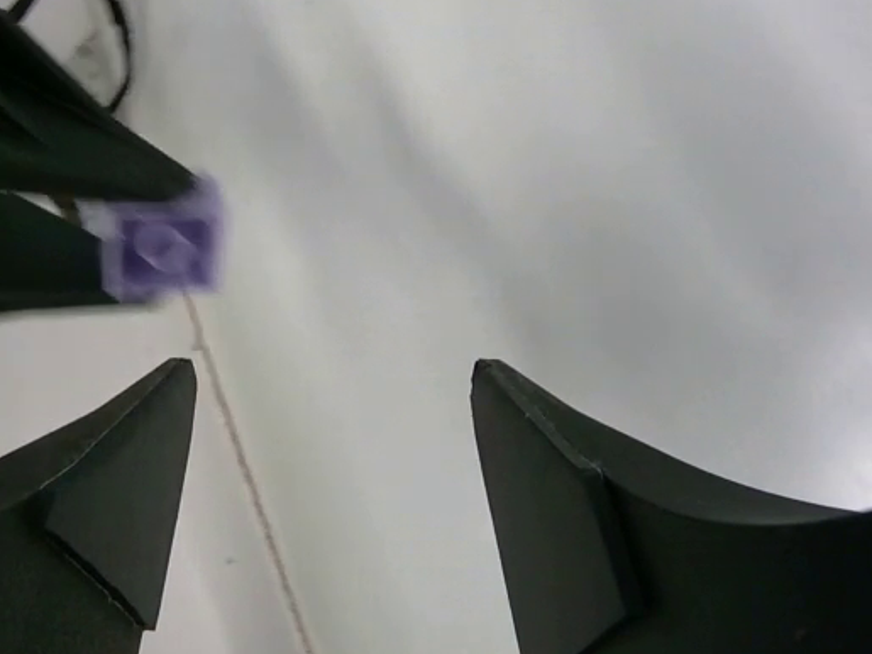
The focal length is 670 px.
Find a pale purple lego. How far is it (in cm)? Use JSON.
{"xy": [160, 248], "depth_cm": 19.2}
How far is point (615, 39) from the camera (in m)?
0.36
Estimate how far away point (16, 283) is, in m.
0.19
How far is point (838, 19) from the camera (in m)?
0.30
